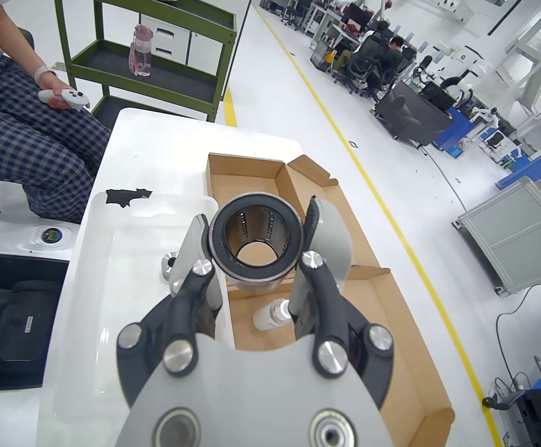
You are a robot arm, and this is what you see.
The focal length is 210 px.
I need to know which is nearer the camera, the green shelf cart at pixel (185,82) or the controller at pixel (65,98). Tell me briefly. Going with the controller.
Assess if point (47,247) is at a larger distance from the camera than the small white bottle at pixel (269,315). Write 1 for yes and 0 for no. 1
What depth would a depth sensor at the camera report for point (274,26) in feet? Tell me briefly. I'd say 13.6 feet.
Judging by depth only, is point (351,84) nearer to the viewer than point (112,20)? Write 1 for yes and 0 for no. 0
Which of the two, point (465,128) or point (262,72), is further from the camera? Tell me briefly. I'd go with point (465,128).
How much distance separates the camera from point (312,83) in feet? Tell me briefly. It's 9.8 feet away.
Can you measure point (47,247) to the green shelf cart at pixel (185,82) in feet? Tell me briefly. Roughly 3.3 feet in a straight line.
